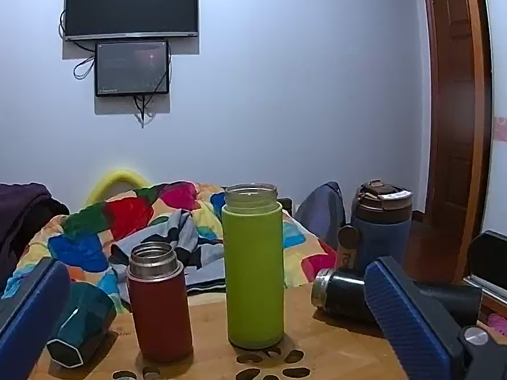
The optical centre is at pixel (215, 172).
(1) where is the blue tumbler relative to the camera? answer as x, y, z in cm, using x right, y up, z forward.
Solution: 19.8, -5.7, 39.1
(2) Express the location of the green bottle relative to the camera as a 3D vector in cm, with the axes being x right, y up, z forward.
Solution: 3.2, -5.3, 33.4
